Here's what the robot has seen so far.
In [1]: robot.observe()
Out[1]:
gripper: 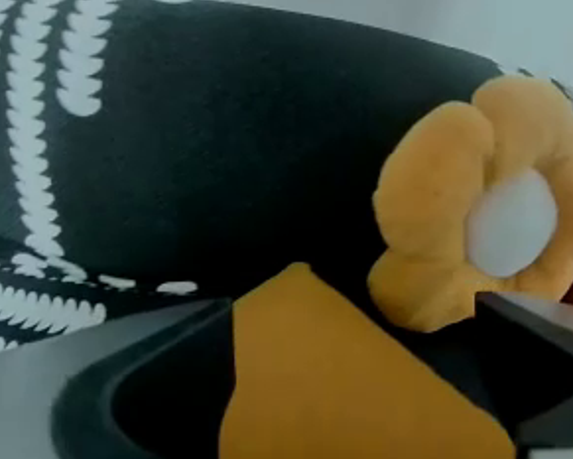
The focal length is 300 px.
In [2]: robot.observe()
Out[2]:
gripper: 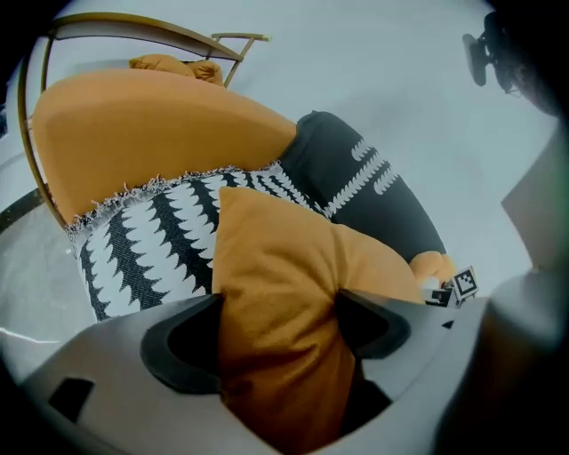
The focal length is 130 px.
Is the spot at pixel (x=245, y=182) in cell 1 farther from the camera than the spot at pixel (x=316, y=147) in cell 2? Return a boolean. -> False
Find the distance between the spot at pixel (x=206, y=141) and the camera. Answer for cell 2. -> 0.198 meters
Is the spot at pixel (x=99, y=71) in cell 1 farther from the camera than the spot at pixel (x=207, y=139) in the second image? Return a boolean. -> True
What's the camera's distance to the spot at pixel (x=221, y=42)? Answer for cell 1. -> 0.222 meters
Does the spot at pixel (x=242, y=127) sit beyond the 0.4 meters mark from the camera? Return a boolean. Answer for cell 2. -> False
